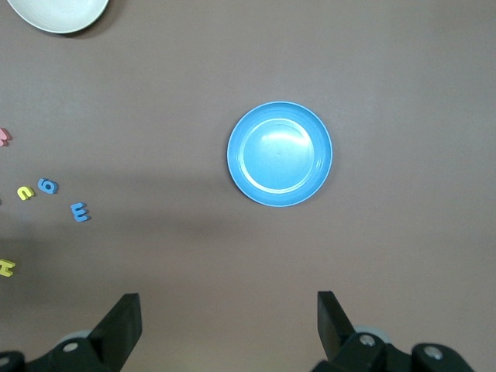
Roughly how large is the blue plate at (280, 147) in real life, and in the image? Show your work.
Actual size ≈ 19.7 cm
Edges: (279, 101), (279, 206)
Size in pixels = 206 - 101 = 105 px
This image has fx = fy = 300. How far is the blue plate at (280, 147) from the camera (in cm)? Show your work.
Depth = focal length · actual size / size in pixels = 300 · 19.7 / 105 = 56.3 cm
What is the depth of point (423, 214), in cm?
60.1
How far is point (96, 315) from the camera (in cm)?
63.7
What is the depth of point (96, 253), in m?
0.62
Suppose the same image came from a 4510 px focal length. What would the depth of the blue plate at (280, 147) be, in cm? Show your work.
Depth = focal length · actual size / size in pixels = 4510 · 19.7 / 105 = 846.2 cm
